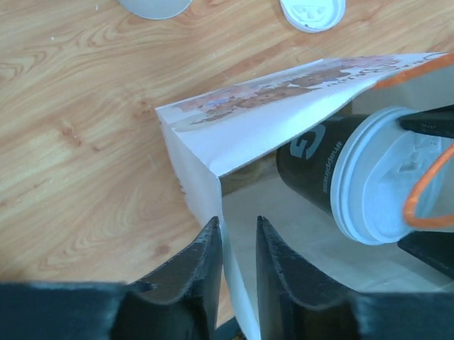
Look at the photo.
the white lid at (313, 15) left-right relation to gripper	right
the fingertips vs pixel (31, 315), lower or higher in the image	higher
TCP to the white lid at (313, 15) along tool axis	377 millimetres
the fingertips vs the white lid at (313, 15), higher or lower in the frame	lower
